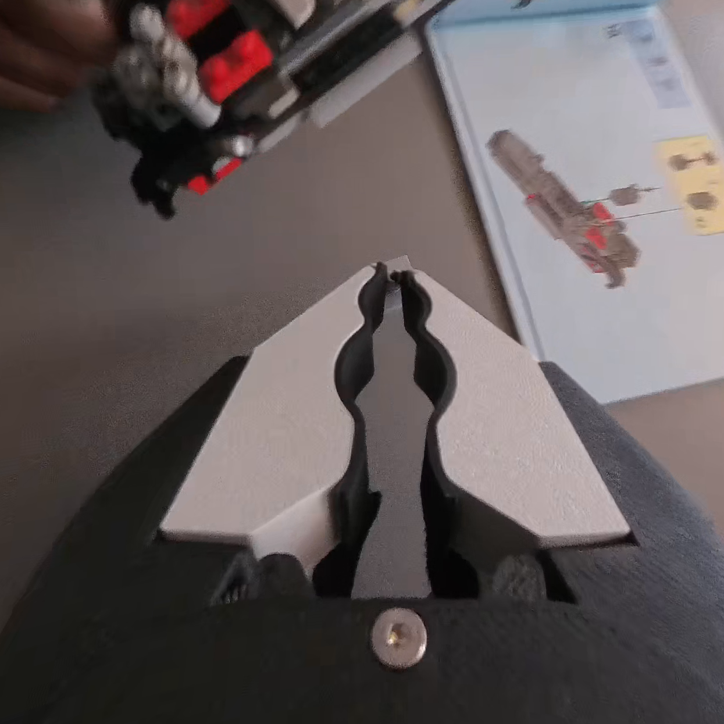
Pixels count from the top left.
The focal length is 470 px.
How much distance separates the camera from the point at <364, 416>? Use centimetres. 17.4 centimetres
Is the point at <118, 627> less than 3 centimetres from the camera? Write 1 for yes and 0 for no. 0
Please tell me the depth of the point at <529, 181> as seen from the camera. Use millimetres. 194 millimetres
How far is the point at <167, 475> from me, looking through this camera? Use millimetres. 76 millimetres
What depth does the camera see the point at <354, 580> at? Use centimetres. 16.1 centimetres
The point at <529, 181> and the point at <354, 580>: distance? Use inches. 6.7 inches
